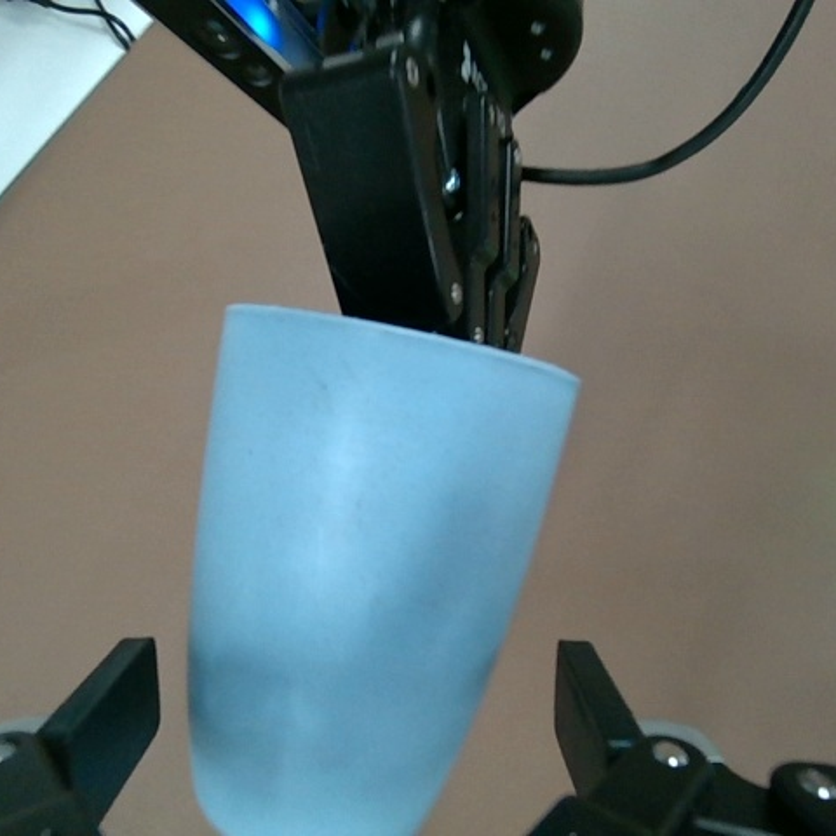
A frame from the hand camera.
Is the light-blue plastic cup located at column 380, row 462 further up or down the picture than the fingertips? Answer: The light-blue plastic cup located at column 380, row 462 is further up in the picture.
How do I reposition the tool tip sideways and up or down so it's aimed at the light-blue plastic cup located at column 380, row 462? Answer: Move the gripper 7 millimeters to the right and 58 millimeters up.
